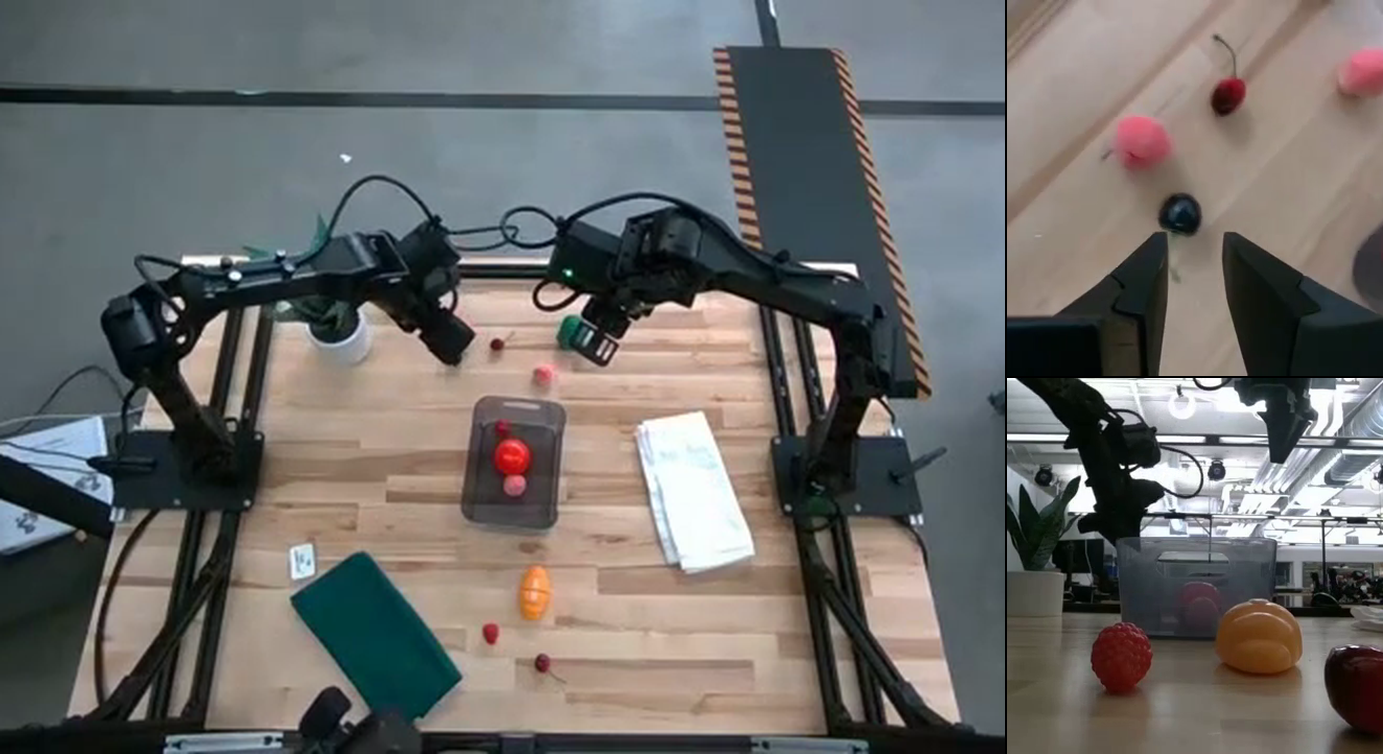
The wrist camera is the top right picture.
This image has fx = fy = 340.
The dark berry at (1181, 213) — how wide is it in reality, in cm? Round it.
2 centimeters.

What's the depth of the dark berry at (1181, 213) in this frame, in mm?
190 millimeters.

